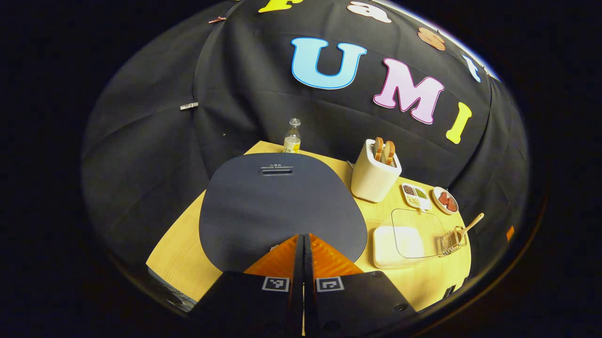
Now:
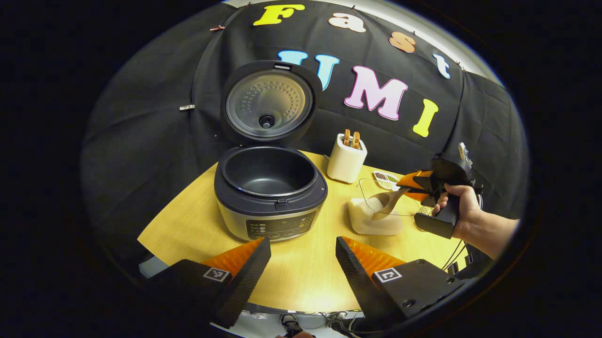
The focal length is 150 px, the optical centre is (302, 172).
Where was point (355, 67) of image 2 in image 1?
[386, 60]
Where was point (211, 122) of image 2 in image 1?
[218, 120]
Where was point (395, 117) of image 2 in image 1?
[429, 121]
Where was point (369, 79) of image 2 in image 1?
[402, 75]
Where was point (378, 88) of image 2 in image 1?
[413, 86]
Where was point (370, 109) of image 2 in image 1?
[403, 109]
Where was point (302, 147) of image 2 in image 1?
[322, 150]
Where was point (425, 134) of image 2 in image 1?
[457, 141]
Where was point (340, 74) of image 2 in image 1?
[368, 67]
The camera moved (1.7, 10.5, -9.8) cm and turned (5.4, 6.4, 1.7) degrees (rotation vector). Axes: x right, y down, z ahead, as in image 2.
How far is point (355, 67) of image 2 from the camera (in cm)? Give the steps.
Match in image 1: (386, 60)
Lens distortion: too large to triangulate
Depth ~ 56.4 cm
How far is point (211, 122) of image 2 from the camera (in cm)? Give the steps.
Match in image 1: (218, 120)
Lens distortion: too large to triangulate
Depth ~ 72.1 cm
